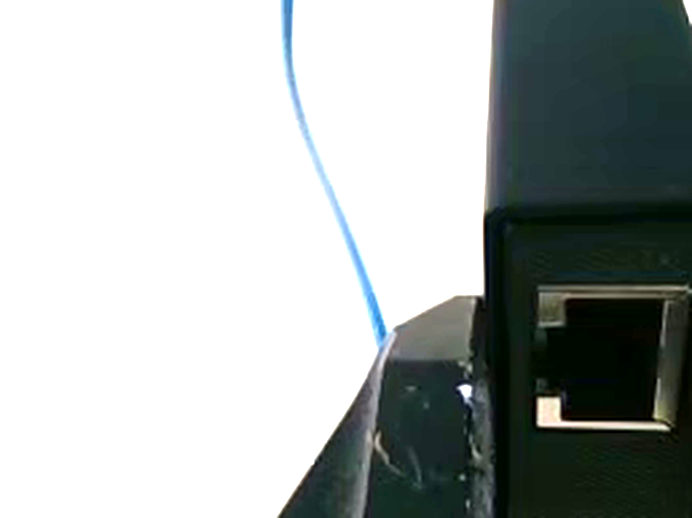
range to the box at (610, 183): 7.6 centimeters
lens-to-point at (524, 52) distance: 9.3 centimeters
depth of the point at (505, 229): 7.6 centimeters
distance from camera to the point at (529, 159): 8.0 centimeters
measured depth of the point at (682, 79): 8.8 centimeters
